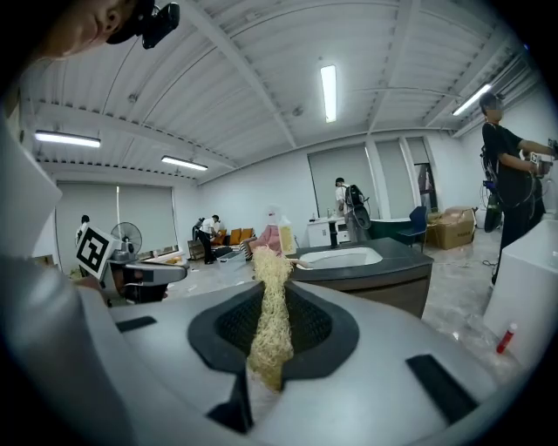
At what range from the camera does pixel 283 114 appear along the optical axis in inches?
85.78

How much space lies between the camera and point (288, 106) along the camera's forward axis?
1869mm

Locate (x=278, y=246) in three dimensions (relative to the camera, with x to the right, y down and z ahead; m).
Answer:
(-0.006, 0.537, 2.495)

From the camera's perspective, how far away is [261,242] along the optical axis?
9.068 feet

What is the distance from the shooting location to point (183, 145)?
2228 mm

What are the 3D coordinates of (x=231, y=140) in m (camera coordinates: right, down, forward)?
(-1.114, -1.827, 2.734)

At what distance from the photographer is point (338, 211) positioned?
3.04 meters

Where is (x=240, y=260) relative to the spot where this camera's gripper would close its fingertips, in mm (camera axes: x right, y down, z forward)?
(-938, 970, 2954)

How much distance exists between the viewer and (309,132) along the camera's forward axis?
9.487ft

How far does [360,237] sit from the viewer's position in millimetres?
2349

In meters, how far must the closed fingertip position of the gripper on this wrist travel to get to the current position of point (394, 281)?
0.59

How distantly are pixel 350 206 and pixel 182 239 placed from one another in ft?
16.54

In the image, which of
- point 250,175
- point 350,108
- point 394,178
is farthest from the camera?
point 250,175

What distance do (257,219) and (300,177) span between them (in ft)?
5.67

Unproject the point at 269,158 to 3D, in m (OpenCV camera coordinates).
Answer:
(-0.267, -1.760, 3.693)

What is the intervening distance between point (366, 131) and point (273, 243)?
3.49 metres

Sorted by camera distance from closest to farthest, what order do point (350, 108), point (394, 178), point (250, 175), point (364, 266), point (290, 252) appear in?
point (364, 266) → point (290, 252) → point (350, 108) → point (394, 178) → point (250, 175)

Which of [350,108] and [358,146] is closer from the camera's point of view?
[350,108]

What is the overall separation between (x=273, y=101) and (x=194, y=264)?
443.2 cm

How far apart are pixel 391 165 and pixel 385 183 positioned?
1.748 ft

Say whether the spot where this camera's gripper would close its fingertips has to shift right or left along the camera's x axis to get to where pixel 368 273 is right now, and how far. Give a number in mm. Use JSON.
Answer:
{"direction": "right", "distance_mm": 362}

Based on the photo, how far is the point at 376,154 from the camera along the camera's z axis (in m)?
2.70

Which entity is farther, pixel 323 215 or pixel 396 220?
pixel 323 215

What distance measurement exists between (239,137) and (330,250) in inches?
119.75

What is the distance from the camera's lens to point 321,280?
484 mm

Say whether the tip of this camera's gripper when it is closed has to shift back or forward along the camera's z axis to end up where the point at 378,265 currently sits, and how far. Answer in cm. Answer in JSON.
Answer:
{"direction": "forward", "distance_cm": 37.3}
